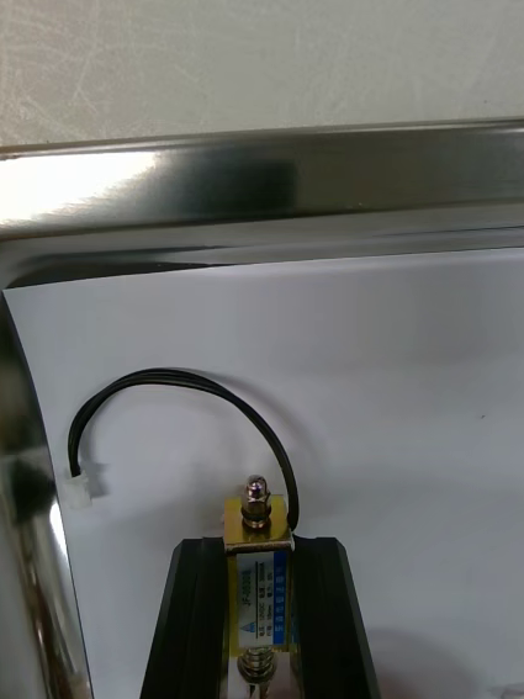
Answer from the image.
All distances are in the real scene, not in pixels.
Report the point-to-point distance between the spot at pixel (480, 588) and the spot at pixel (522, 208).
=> approx 10.1 centimetres
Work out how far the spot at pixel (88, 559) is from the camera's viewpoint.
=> About 11.5 centimetres from the camera.
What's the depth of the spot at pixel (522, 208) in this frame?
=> It's roughly 7.3 centimetres from the lens.
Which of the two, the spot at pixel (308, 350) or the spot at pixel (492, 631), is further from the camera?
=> The spot at pixel (492, 631) is more distant.
